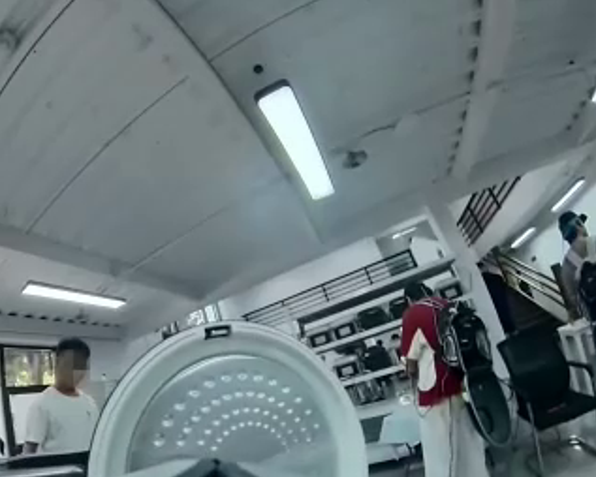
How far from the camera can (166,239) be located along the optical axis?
2757 millimetres

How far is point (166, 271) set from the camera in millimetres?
3265

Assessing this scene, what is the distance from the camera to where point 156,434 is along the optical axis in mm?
164

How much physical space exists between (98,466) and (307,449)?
0.198 m

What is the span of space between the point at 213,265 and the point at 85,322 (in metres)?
2.496

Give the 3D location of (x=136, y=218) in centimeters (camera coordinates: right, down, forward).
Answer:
(-140.7, -24.2, 232.4)

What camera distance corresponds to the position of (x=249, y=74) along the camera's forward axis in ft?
5.706

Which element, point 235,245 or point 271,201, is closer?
point 271,201

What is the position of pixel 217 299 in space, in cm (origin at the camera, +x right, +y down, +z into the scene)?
(-117.9, 87.5, 402.1)

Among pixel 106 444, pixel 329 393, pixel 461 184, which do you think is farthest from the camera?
pixel 461 184

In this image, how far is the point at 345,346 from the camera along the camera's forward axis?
121.04 inches

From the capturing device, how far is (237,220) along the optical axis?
2.979m

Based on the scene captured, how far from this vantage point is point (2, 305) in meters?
2.278

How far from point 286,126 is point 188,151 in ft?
2.502

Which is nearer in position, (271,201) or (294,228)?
(271,201)

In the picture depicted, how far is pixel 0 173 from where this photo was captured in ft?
4.266

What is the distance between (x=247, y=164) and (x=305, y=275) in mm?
5893

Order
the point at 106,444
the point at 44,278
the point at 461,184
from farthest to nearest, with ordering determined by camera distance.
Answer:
the point at 461,184
the point at 44,278
the point at 106,444

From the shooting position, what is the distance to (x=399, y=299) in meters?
3.069

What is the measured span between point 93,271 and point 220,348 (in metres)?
2.905

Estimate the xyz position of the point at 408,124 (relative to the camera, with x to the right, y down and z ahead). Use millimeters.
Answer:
(980, -1013, 2604)

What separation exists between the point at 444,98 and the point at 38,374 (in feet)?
19.165

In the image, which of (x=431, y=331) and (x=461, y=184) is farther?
(x=461, y=184)
